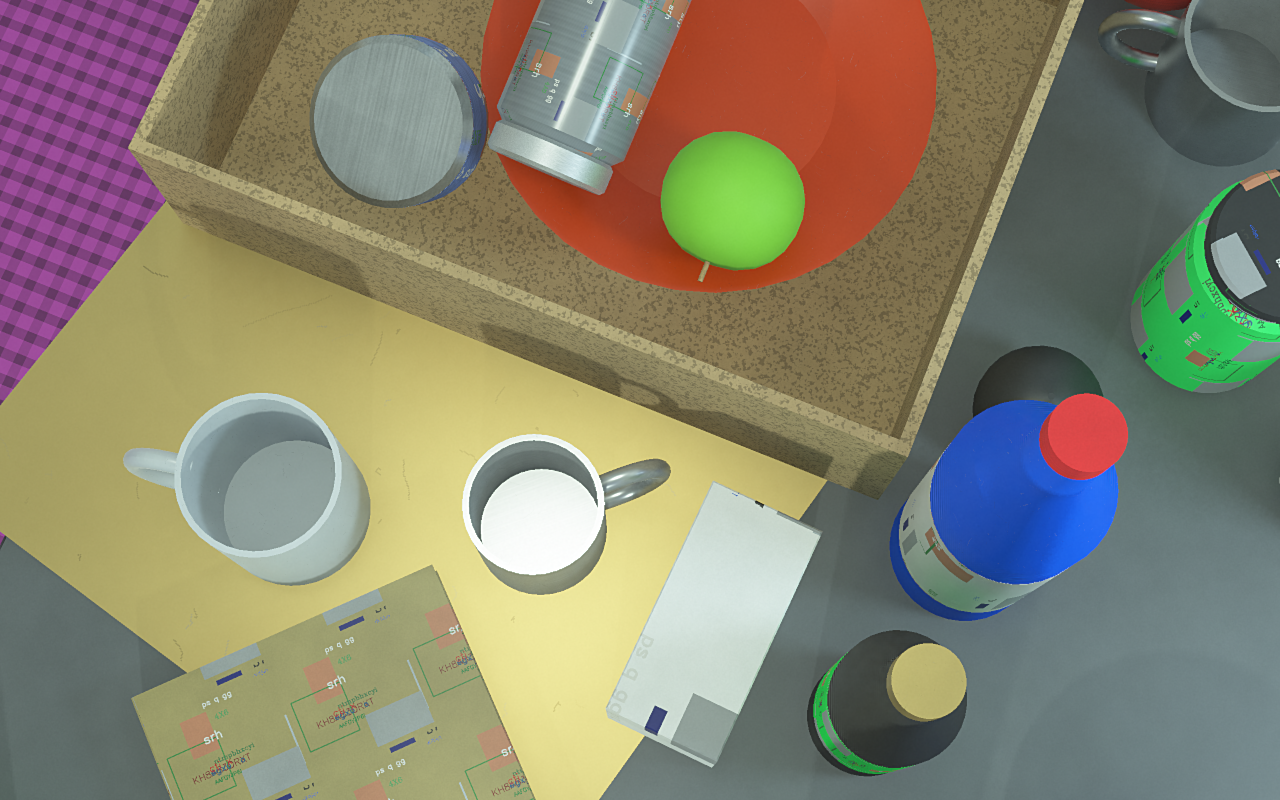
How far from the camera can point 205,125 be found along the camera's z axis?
3.418ft

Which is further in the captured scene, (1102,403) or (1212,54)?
(1212,54)

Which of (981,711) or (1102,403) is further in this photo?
(981,711)

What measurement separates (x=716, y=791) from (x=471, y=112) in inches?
14.24

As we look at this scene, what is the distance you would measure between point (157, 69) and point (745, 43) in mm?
1192

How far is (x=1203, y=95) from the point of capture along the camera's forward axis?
1026 mm

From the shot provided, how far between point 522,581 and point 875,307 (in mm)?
243

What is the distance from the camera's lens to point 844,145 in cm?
102.8

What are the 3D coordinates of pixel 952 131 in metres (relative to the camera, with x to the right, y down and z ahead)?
(0.170, -0.146, 1.094)

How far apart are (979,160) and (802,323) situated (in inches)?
5.25

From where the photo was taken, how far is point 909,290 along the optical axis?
107.4 centimetres

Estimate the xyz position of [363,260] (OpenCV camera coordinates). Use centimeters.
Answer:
(-13.7, -6.9, 99.7)

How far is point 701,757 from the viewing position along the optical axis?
97.7cm

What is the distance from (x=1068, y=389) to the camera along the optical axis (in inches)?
39.37

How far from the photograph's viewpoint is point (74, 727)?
1029 mm

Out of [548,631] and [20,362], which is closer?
[548,631]

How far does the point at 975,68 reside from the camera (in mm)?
1102

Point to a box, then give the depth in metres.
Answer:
[712, 624], 0.963 metres
